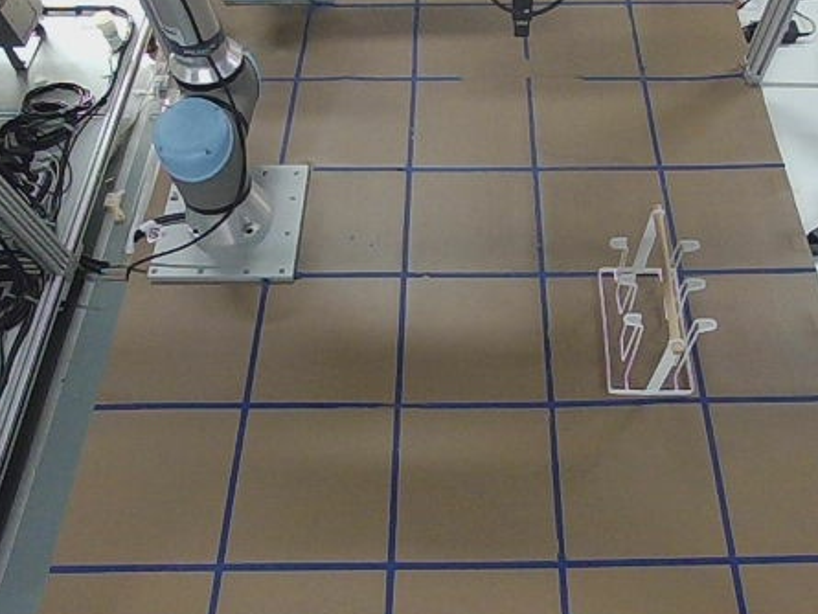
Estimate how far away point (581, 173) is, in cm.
128.9
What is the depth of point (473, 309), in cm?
114.8
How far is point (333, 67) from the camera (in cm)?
143.8
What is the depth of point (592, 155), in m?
1.308
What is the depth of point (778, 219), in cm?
122.7
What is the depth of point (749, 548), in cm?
95.0
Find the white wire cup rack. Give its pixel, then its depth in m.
(649, 339), 1.115 m
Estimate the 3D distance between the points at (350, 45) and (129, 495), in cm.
99.8
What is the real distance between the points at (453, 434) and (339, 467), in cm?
17.7
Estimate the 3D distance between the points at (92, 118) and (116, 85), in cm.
15.4
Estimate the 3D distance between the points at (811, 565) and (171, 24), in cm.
118.9
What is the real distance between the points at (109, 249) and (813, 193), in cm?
201.6
